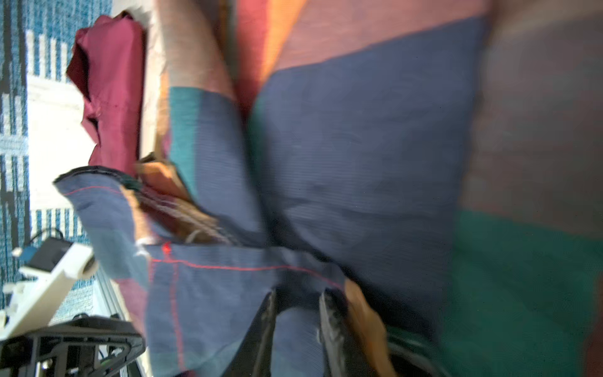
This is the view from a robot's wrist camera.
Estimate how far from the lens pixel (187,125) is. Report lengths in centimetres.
About 10.8 centimetres.

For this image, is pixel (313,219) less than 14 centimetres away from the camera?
Yes

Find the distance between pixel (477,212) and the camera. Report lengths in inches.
About 2.5 inches from the camera.

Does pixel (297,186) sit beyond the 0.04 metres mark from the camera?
Yes

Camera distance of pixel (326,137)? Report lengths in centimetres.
About 8.6 centimetres from the camera.

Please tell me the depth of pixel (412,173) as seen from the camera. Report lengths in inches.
2.9 inches or so.

